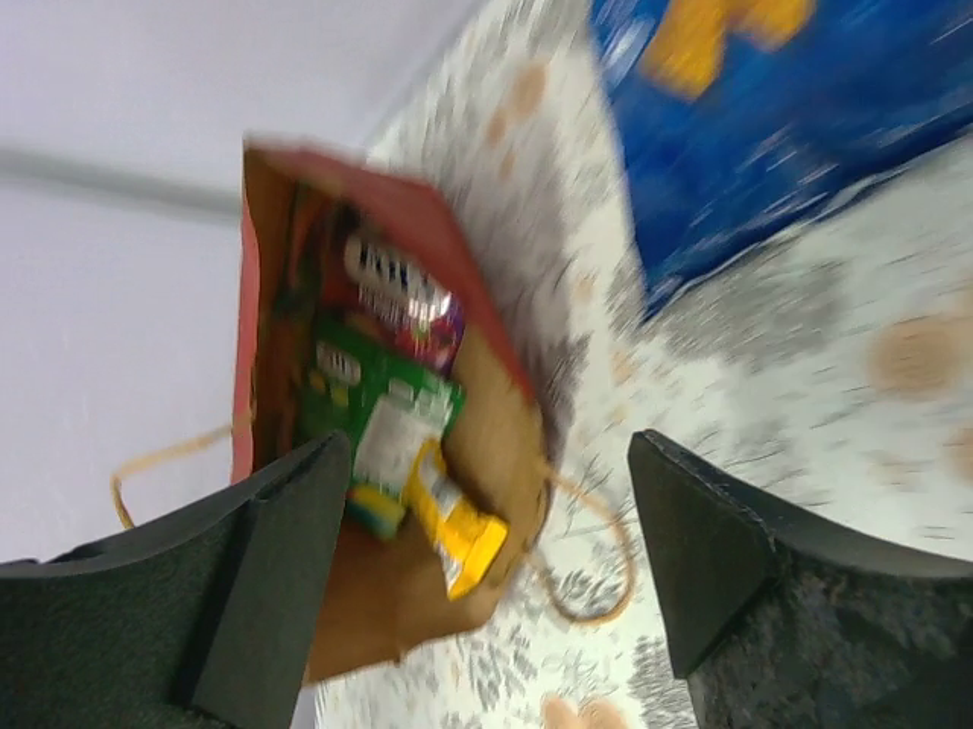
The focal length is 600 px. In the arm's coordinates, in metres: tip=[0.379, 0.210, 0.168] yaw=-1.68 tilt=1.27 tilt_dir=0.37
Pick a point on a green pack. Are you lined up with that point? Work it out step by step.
Green pack: at (344, 388)
Going straight down, the gripper lands at: (823, 448)
Offset right in the picture ≈ -0.344 m
Offset up in the picture ≈ 0.052 m
Picture right, in the arm's axes = (cos(yaw), sin(yaw)) = (cos(-1.68), sin(-1.68)) = (-0.109, -0.994)
Picture up, in the arm's axes = (-sin(yaw), cos(yaw)) = (0.994, -0.109)
Move = offset right × picture right + offset up × picture up = -0.344 × (-0.109, -0.994) + 0.052 × (0.994, -0.109) = (0.089, 0.336) m
Target = tip + move = (0.379, 0.210) + (0.089, 0.336) = (0.468, 0.546) m
Length of the move = √(0.089² + 0.336²) = 0.348 m
Lined up (within 0.02 m)? 0.348 ≥ 0.02, so no
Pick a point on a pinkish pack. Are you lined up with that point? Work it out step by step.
Pinkish pack: at (414, 301)
Going straight down, the gripper lands at: (823, 448)
Offset right in the picture ≈ -0.280 m
Offset up in the picture ≈ 0.115 m
Picture right, in the arm's axes = (cos(yaw), sin(yaw)) = (cos(-1.68), sin(-1.68)) = (-0.109, -0.994)
Picture up, in the arm's axes = (-sin(yaw), cos(yaw)) = (0.994, -0.109)
Move = offset right × picture right + offset up × picture up = -0.280 × (-0.109, -0.994) + 0.115 × (0.994, -0.109) = (0.145, 0.266) m
Target = tip + move = (0.379, 0.210) + (0.145, 0.266) = (0.524, 0.476) m
Length of the move = √(0.145² + 0.266²) = 0.303 m
Lined up (within 0.02 m)? 0.303 ≥ 0.02, so no
